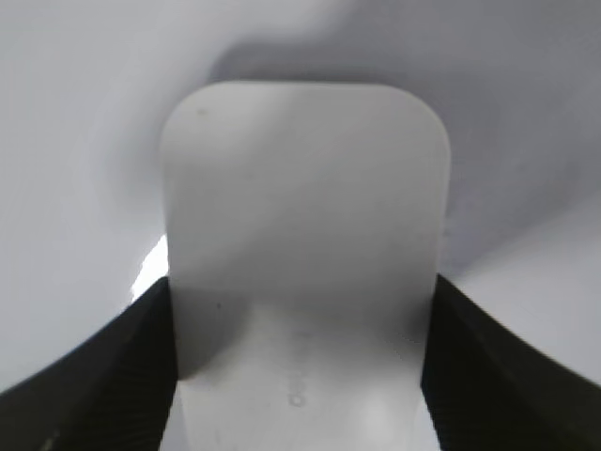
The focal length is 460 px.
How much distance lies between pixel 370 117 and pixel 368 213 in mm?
21

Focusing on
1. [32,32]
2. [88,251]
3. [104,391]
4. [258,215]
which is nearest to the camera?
[104,391]

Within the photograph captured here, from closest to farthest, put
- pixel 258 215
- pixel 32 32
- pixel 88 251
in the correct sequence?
pixel 258 215, pixel 32 32, pixel 88 251

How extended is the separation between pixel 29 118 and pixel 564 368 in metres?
0.149

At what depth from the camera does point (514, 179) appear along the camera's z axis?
139 millimetres

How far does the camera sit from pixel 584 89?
0.127 metres

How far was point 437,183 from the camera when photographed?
0.099 metres

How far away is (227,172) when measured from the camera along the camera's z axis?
0.327ft

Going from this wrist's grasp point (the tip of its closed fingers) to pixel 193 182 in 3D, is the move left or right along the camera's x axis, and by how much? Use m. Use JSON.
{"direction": "left", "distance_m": 0.023}

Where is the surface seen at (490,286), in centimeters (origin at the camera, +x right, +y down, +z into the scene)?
(6.3, 2.6, 15.5)

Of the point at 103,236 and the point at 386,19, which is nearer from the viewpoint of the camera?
the point at 386,19

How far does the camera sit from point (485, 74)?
12.6 centimetres

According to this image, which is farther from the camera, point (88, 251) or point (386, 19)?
point (88, 251)

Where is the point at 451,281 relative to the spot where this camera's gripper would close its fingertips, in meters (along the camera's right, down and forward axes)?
(0.051, -0.001, 0.033)

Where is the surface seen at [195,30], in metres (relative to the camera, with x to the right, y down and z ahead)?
(-0.029, -0.048, 0.124)

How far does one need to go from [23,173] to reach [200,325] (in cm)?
8.3

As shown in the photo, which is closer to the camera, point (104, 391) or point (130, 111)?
point (104, 391)

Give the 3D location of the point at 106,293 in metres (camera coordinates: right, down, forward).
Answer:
(-0.069, 0.030, 0.163)

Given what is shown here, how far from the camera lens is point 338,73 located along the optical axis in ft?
0.417

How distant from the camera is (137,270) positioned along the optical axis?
0.158 m

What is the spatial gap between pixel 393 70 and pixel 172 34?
0.200 ft

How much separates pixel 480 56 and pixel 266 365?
3.86 inches

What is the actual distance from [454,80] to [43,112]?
0.119 m

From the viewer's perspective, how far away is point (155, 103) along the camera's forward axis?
0.133 metres

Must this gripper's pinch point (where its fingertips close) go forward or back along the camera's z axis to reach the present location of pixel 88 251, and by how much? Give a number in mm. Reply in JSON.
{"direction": "forward", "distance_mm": 35}

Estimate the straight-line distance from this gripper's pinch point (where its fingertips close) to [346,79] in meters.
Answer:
0.063

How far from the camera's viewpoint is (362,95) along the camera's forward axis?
0.311 ft
